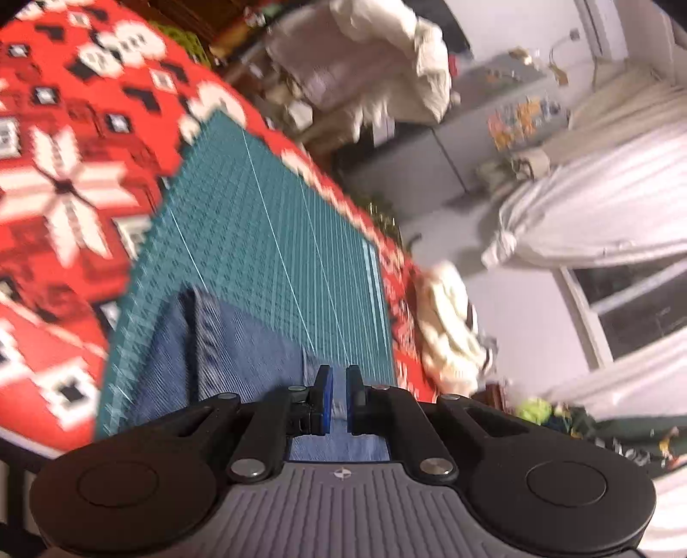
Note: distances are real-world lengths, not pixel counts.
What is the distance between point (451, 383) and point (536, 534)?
42.4 centimetres

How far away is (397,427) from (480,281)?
5.535 ft

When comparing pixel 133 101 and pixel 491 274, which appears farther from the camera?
pixel 491 274

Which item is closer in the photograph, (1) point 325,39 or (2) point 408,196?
(1) point 325,39

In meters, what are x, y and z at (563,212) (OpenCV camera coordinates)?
(1.101, -0.437, 1.282)

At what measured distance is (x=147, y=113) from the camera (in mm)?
187

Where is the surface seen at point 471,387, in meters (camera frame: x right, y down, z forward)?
(0.192, 0.131, 0.440)

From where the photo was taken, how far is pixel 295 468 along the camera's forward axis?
61 mm

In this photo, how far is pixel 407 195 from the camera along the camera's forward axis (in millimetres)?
1827

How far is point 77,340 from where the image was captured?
11.2 cm

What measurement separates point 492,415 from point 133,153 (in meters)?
0.25

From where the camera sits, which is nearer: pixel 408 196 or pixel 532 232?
pixel 532 232

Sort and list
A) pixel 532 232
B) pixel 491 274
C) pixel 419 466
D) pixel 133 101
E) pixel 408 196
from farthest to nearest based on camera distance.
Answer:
pixel 408 196, pixel 491 274, pixel 532 232, pixel 133 101, pixel 419 466

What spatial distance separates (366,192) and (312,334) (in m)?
1.59

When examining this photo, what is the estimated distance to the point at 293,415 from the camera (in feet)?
0.31

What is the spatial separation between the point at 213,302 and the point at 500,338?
1.52m

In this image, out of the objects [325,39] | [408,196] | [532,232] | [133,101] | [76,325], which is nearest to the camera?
[76,325]

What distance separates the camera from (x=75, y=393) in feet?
0.34

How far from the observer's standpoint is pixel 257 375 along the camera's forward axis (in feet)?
0.55

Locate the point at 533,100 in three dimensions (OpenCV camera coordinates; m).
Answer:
(1.006, -1.055, 1.221)

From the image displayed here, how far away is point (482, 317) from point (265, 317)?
1.50 metres

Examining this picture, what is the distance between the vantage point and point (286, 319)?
0.25 metres

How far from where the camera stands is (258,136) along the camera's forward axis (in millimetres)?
312
